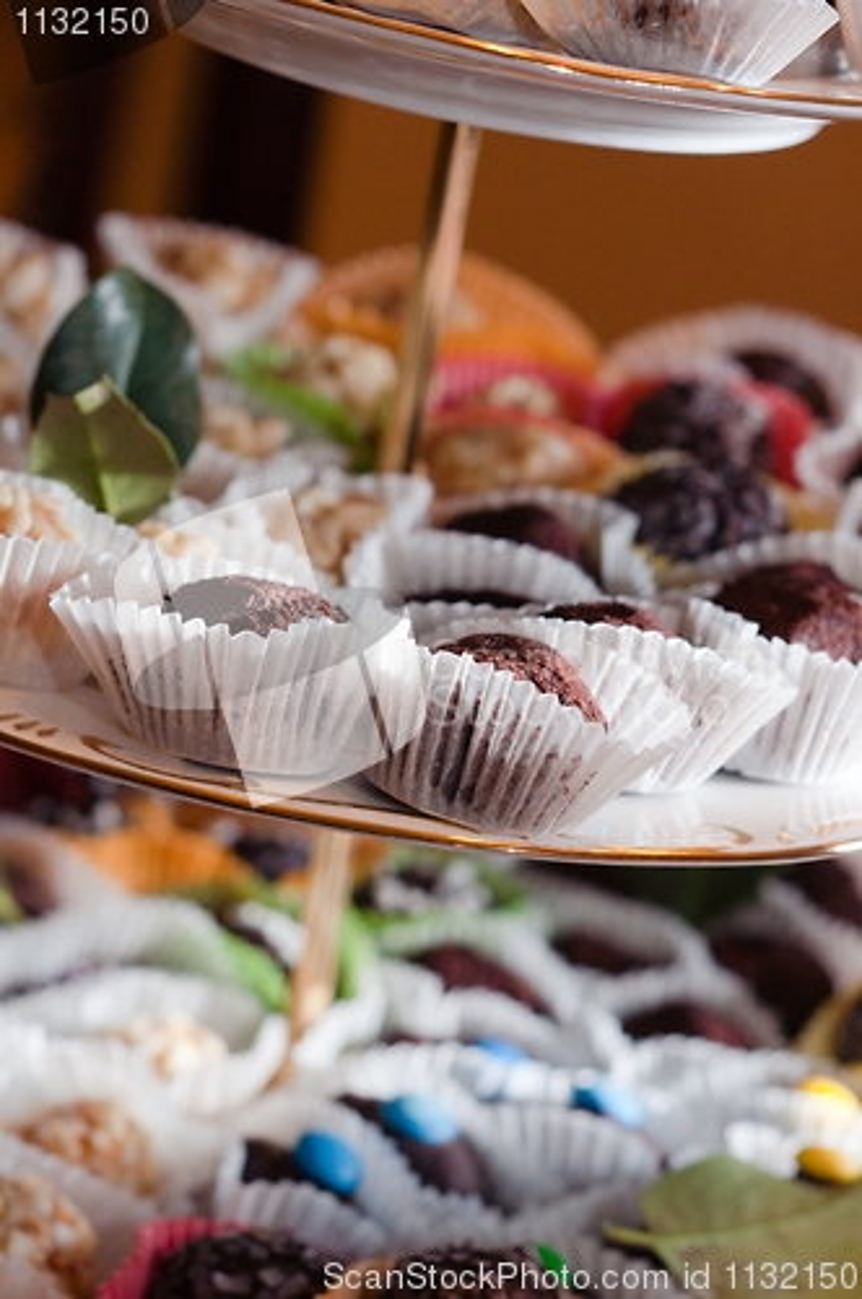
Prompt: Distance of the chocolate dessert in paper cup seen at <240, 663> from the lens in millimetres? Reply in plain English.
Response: The chocolate dessert in paper cup seen at <240, 663> appears at a camera distance of 307 mm.

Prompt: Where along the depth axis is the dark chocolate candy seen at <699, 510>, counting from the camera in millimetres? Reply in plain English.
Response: The range from the camera to the dark chocolate candy seen at <699, 510> is 412 mm.

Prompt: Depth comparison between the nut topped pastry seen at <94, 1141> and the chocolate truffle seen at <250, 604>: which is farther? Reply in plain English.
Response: In this photo, of the nut topped pastry seen at <94, 1141> and the chocolate truffle seen at <250, 604>, the more distant one is the nut topped pastry.

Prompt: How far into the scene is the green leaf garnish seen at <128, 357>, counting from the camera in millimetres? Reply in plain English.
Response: From the lens, the green leaf garnish seen at <128, 357> is about 372 mm away.

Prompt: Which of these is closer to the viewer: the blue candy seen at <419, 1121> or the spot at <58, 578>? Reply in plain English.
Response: In the comparison between the blue candy seen at <419, 1121> and the spot at <58, 578>, the closer to the camera is the spot at <58, 578>.

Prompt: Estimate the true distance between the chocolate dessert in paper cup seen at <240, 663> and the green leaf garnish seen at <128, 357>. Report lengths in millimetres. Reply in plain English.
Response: The segment joining the chocolate dessert in paper cup seen at <240, 663> and the green leaf garnish seen at <128, 357> has a length of 85 mm.

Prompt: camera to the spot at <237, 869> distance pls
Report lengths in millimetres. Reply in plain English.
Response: The distance from the camera to the spot at <237, 869> is 468 mm.

